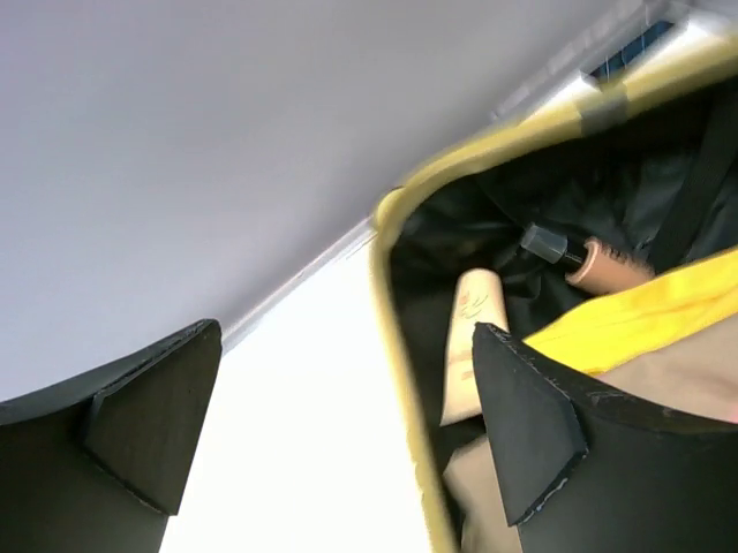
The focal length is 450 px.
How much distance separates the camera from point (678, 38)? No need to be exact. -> The distance between the lens and point (678, 38) is 0.45 m.
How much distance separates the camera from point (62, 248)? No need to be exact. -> The distance between the lens and point (62, 248) is 0.33 m.
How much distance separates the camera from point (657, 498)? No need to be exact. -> The distance between the lens and point (657, 498) is 0.06 m.
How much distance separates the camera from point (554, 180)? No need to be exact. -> The distance between the lens and point (554, 180) is 0.36 m.
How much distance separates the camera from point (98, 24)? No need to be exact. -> The distance between the lens and point (98, 24) is 0.26 m.
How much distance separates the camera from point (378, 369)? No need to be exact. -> The distance between the lens and point (378, 369) is 0.40 m.
